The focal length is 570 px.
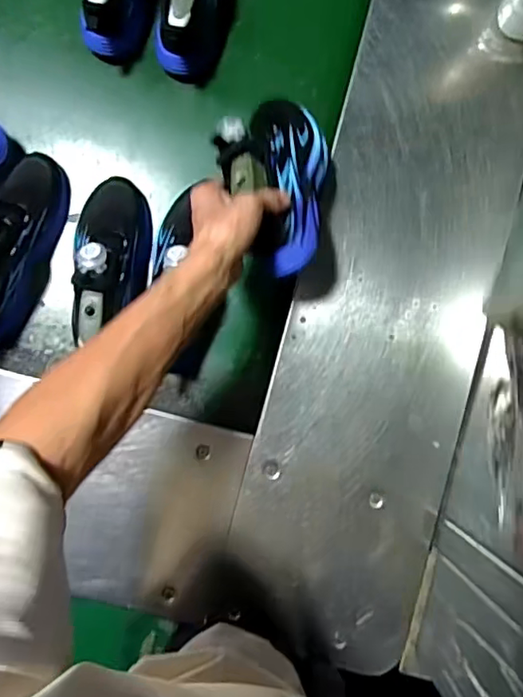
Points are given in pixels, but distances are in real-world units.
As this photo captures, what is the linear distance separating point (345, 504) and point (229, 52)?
59.0 centimetres

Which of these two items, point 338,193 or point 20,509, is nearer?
point 20,509

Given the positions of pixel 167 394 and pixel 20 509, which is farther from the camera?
pixel 167 394

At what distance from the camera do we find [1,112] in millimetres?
675

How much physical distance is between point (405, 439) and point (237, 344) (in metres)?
0.24

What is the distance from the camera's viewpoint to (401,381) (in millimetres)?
714

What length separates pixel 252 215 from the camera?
49.9cm

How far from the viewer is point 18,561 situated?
10.47 inches

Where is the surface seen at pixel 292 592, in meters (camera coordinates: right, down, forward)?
(0.038, 0.298, 0.718)

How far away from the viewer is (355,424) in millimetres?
715

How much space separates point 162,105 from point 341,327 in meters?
0.37

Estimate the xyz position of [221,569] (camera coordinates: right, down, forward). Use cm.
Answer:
(-5.0, 27.0, 71.3)

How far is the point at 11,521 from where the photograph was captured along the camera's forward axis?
290 mm

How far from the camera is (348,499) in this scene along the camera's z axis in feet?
2.35

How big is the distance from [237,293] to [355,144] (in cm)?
23.3

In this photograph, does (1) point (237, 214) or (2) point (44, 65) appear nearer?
(1) point (237, 214)

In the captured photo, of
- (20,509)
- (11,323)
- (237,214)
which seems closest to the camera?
(20,509)

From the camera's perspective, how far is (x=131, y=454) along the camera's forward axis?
0.69 metres

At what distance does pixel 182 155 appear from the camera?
29.12 inches

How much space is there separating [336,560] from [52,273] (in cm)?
51.0

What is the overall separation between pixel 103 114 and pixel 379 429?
52.8 centimetres

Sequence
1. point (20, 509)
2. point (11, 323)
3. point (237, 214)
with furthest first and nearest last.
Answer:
1. point (11, 323)
2. point (237, 214)
3. point (20, 509)

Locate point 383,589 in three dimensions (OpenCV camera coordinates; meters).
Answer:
(0.148, 0.292, 0.719)
